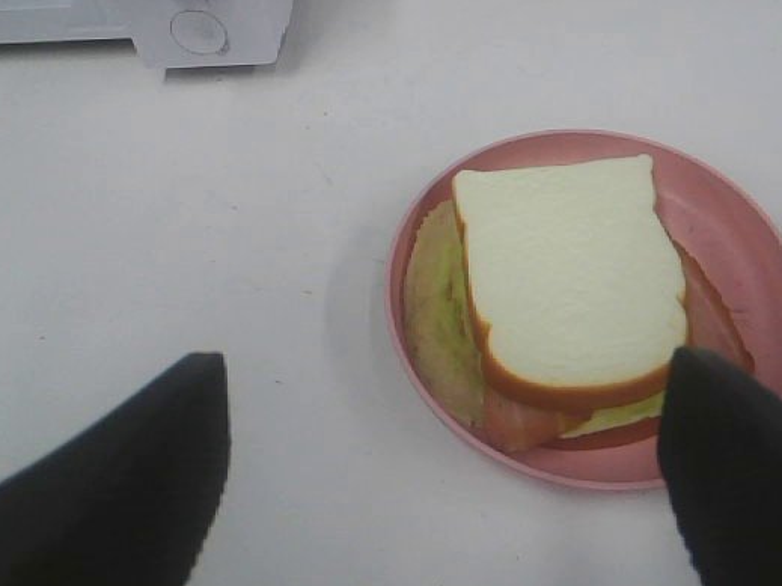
**How far ahead, along the approach direction, is the pink plate near (746, 261) from the gripper fingers?
a: 26.8 centimeters
b: 41.6 centimeters**
a

**how far sideways is the pink plate near (746, 261) from the tool tip
a: right by 16.9 centimeters
b: left by 16.9 centimeters**
a

